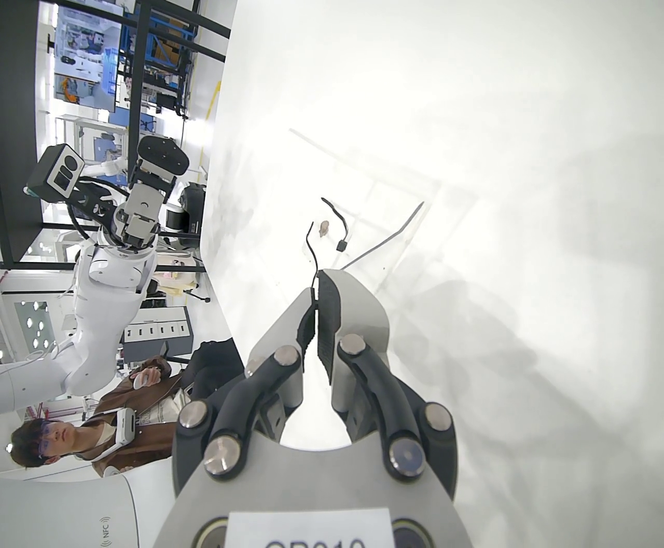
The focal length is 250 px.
Prompt: Which of these two is further from the camera: the spot at pixel (207, 383), the spot at pixel (464, 100)?
Response: The spot at pixel (207, 383)

Prompt: Which sits in front relative to the camera, the spot at pixel (483, 284) or the spot at pixel (54, 318)?
Response: The spot at pixel (483, 284)

Prompt: Which has the larger distance to the camera, the spot at pixel (411, 22) or the spot at pixel (308, 82)?
Response: The spot at pixel (308, 82)

